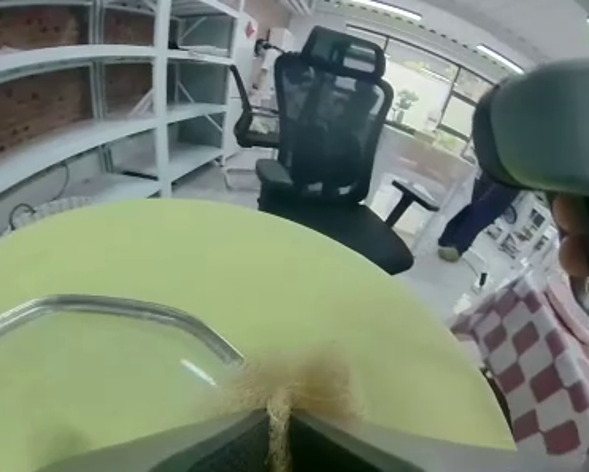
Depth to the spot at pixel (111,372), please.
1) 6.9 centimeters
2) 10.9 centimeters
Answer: 2)
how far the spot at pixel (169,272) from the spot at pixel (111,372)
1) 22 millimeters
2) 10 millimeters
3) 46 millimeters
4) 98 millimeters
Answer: 4)
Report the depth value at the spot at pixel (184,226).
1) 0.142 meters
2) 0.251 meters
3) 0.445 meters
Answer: 2)
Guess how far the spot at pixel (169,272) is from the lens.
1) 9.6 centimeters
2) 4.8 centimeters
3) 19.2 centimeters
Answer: 3)
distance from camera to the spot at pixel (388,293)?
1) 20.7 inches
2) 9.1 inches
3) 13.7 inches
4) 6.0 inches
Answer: 2)
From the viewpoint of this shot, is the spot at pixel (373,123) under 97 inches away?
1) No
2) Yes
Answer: 2)
